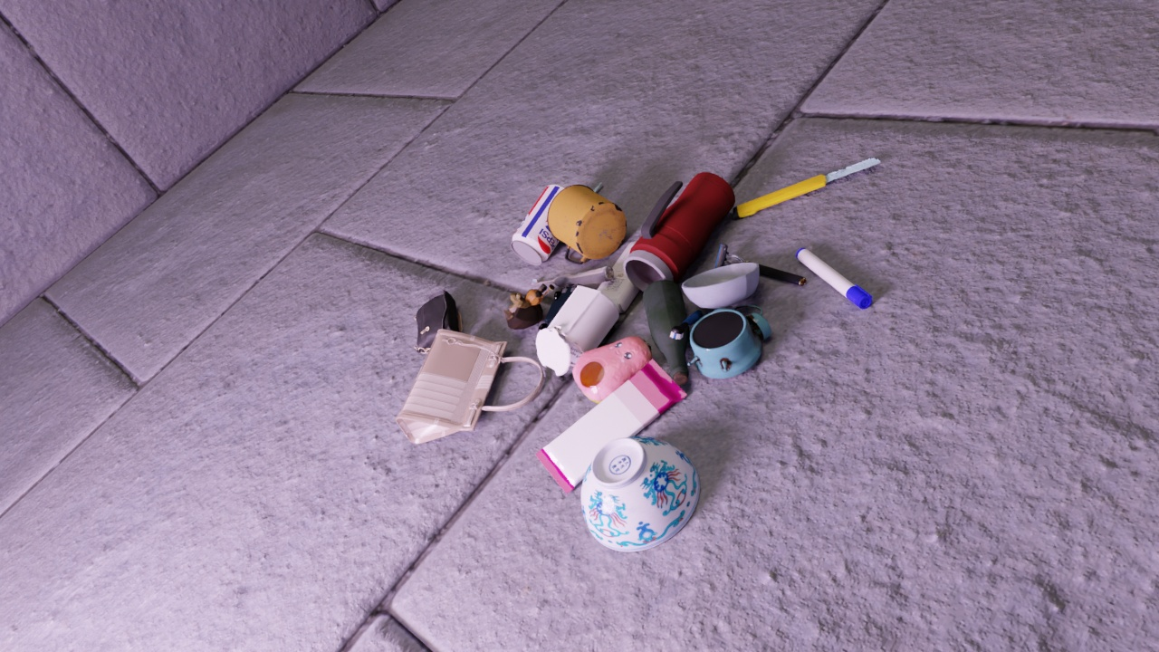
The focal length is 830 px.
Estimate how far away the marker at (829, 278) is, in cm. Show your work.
Opposite edges: (797, 251), (870, 305)
Actual size across the view ≈ 11.9 cm
Apparent size = √((870 − 797)² + (305 − 251)²) = 91 px
Depth = focal length × actual size ÷ apparent size = 830 × 11.9 ÷ 91 = 108.5 cm
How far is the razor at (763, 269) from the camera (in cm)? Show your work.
Opposite edges: (716, 259), (806, 280)
Actual size across the view ≈ 12.9 cm
Apparent size = √((806 − 716)² + (280 − 259)²) = 92 px
Depth = focal length × actual size ÷ apparent size = 830 × 12.9 ÷ 92 = 116.4 cm
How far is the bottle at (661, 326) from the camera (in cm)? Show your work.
Opposite edges: (659, 280), (682, 385)
Actual size across the view ≈ 14.4 cm
Apparent size = √((682 − 659)² + (385 − 280)²) = 107 px
Depth = focal length × actual size ÷ apparent size = 830 × 14.4 ÷ 107 = 111.7 cm
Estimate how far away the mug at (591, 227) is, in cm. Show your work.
Opposite edges: (557, 193), (615, 251)
Actual size across the view ≈ 13.3 cm
Apparent size = √((615 − 557)² + (251 − 193)²) = 82 px
Depth = focal length × actual size ÷ apparent size = 830 × 13.3 ÷ 82 = 134.6 cm
